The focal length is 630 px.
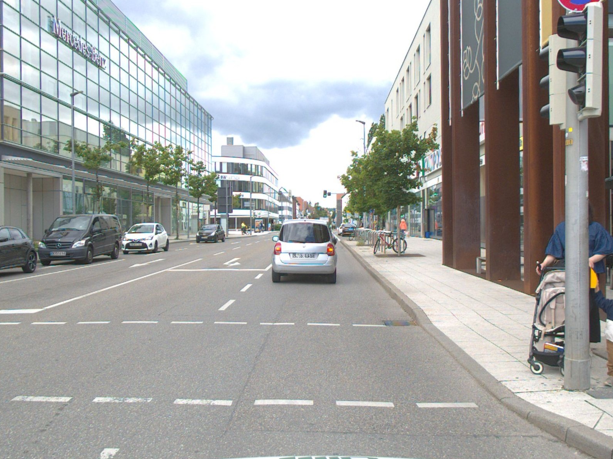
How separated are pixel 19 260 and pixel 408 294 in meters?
12.7

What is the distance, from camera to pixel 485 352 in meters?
7.27

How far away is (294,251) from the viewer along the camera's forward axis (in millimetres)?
15061

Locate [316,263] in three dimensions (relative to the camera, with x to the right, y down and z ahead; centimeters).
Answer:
(24, 78, 1503)

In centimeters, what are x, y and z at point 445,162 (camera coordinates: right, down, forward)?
(454, -209, 2044)

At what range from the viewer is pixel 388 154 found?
84.1 feet

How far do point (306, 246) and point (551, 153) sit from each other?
5.87 m

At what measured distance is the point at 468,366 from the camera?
6.59 m

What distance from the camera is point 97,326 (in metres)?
8.91

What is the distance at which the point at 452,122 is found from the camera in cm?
2022

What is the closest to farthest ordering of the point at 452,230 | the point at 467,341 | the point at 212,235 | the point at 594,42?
the point at 594,42, the point at 467,341, the point at 452,230, the point at 212,235

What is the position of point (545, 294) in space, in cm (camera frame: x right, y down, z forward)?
(246, 63, 648)

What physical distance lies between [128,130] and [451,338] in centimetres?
4823

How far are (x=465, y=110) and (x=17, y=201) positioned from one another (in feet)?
97.9

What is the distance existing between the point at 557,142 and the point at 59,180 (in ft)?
117

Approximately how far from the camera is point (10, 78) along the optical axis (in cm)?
3355

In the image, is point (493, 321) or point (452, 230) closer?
point (493, 321)

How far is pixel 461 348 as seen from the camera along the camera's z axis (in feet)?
24.4

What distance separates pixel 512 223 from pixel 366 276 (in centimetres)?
427

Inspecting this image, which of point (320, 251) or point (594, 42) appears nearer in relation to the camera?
point (594, 42)

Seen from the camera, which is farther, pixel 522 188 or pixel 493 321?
pixel 522 188

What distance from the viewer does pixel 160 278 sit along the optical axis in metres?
16.2

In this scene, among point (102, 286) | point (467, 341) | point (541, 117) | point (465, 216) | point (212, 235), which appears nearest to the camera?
point (467, 341)
